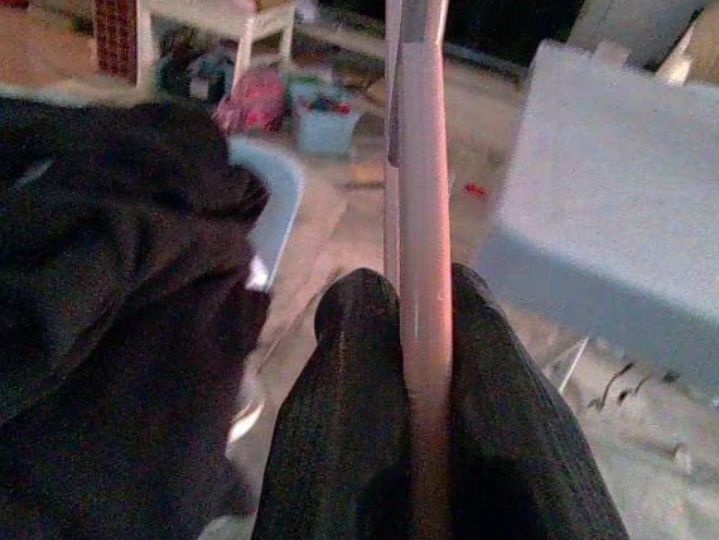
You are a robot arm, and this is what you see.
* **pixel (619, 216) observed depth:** 31 centimetres.
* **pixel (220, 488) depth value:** 28 centimetres.
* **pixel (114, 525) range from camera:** 24 centimetres.
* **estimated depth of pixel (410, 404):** 7 centimetres.
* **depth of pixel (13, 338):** 21 centimetres.
